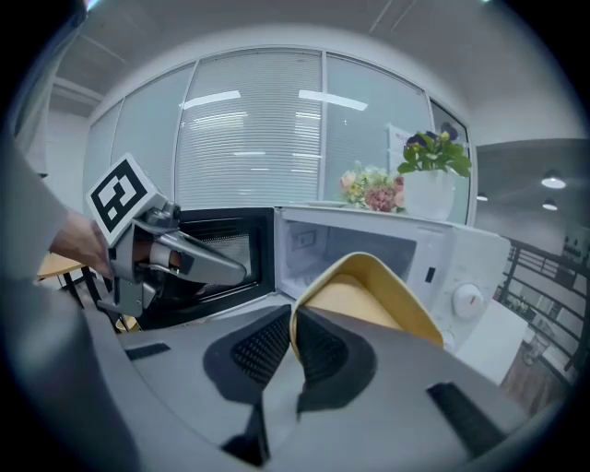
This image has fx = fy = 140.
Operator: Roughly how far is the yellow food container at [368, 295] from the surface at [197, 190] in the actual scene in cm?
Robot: 112.7 cm
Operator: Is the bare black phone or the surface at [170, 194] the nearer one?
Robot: I can't see the bare black phone here.
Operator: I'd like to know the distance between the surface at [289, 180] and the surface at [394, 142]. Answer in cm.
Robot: Looks like 88.3 cm.
